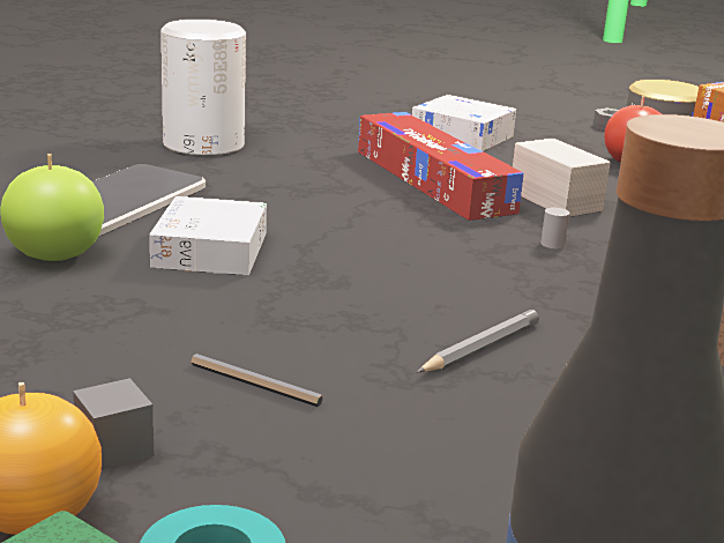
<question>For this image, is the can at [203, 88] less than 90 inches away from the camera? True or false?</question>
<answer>True</answer>
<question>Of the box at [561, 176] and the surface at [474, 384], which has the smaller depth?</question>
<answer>The surface at [474, 384] is nearer.</answer>
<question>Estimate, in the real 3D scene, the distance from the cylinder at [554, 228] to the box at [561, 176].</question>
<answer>I get 3.2 inches.</answer>
